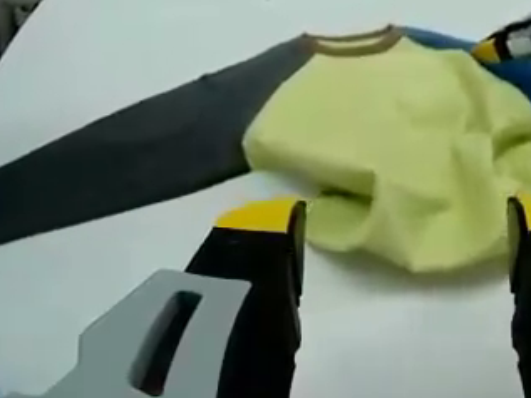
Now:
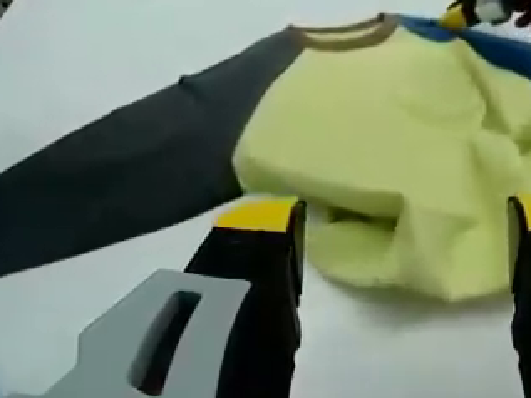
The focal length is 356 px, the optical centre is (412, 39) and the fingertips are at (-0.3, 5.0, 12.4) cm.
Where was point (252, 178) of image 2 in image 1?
[259, 158]
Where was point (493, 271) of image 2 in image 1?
[461, 246]
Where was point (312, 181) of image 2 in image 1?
[311, 163]
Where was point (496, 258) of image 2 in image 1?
[471, 239]
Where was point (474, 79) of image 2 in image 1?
[466, 85]
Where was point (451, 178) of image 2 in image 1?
[434, 167]
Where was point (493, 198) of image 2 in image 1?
[467, 186]
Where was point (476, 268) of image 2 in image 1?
[447, 243]
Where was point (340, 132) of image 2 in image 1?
[341, 126]
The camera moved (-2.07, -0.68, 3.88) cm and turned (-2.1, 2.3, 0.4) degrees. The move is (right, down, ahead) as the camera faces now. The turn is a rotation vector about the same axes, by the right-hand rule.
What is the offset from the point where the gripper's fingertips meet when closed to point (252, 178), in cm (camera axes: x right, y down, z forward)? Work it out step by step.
In image 1: (259, 158)
Lens distortion: significant, but it mostly cancels in the depth
With the camera's turn undone = (259, 158) rotated by (2.1, -2.3, -0.4) degrees = (244, 147)
Parallax in y = 147 - 178 = -31 px
Pixels from centre = 147 - 39 = 108 px
Depth = (focal length * move down - pixels from centre * move ahead) / parallax = (356 * (-0.68) - 108 * 3.88) / (-31) = (-242.08 - 419.04) / (-31) = -661.12 / (-31) = 21.3 cm
Right of the camera: about -11.0 cm
Down from the camera: about 9.5 cm
Offset = (right, down, depth) - fingertips = (-11.0, 9.5, 21.3) - (-0.3, 5.0, 12.4) = (-10.7, 4.5, 8.9) cm
Between the fingers? no
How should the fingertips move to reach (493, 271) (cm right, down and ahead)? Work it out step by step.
In image 1: (461, 246)
Lens distortion: too large to triangulate
Depth by eye: about 16.3 cm
Right of the camera: about 4.5 cm
Down from the camera: about 12.9 cm
Offset = (right, down, depth) - fingertips = (4.5, 12.9, 16.3) - (-0.3, 5.0, 12.4) = (4.8, 7.9, 3.9) cm
Between the fingers? no
